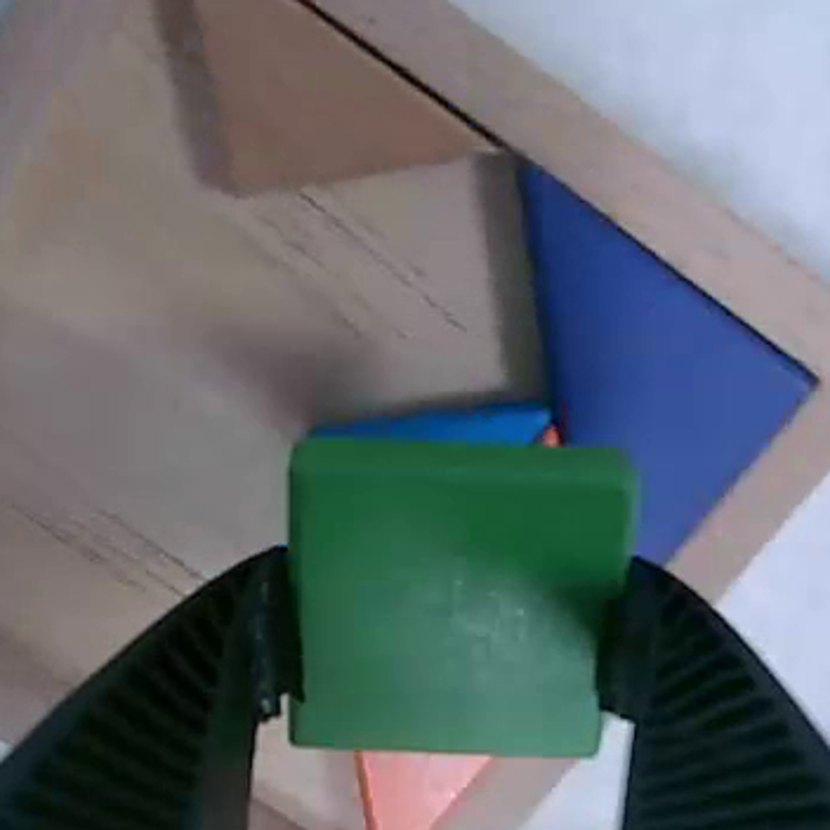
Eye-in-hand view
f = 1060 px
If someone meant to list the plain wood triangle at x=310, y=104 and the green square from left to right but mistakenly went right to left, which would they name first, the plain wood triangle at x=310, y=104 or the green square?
the green square

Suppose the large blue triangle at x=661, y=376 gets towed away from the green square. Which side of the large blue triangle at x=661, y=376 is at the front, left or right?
right

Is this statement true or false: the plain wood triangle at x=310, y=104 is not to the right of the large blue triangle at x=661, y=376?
true

